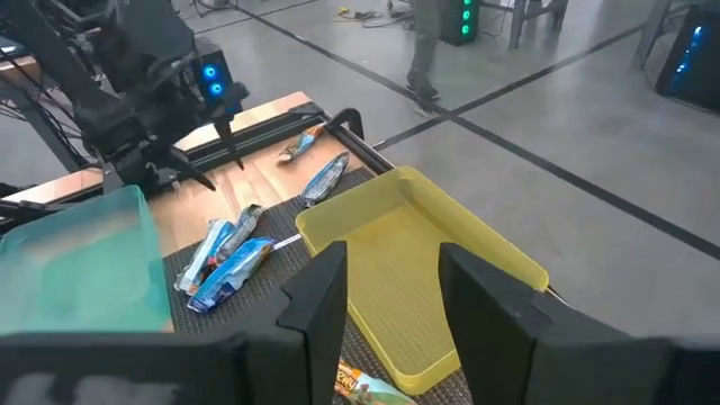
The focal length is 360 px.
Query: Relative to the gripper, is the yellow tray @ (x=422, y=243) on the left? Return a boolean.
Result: False
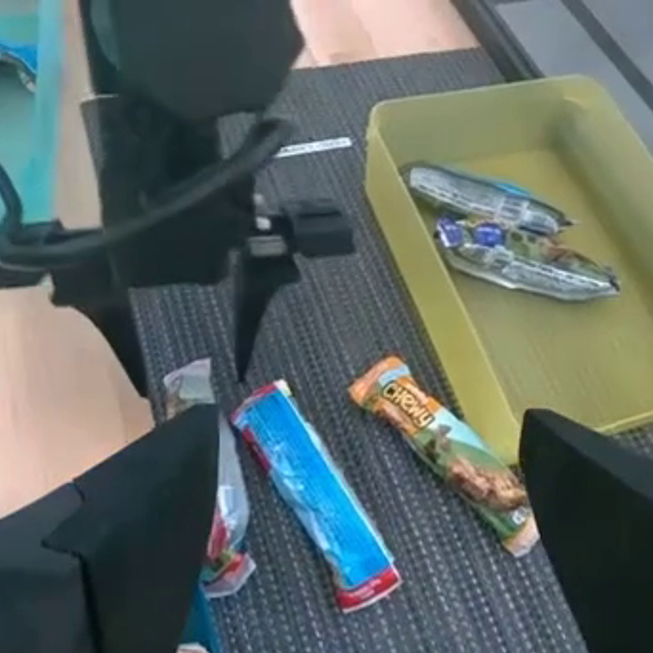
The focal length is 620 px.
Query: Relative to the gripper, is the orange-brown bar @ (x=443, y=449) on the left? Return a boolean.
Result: False
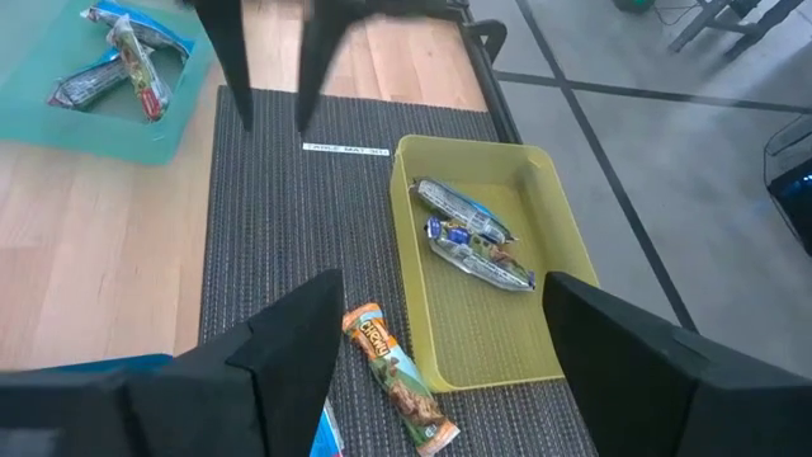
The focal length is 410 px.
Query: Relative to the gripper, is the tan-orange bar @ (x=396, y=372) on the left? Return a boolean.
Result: True
